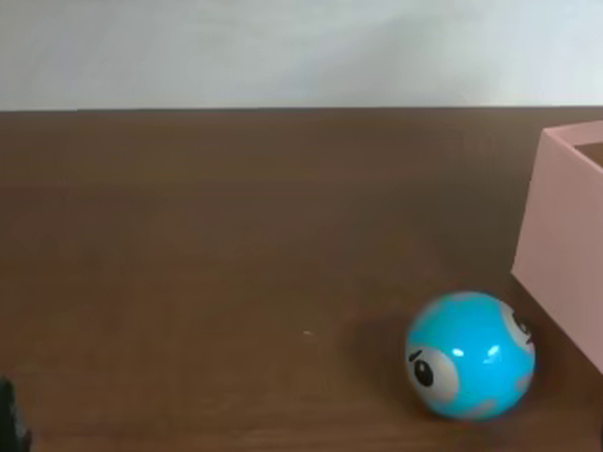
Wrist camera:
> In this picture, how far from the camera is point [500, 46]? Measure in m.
0.589 meters
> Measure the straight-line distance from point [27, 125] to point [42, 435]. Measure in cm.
37.5 centimeters
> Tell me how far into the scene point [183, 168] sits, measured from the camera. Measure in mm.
510 millimeters
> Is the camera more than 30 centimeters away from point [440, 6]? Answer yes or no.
yes
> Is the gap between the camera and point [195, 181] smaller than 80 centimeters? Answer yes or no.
yes
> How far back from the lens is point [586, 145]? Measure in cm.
35.6 centimeters
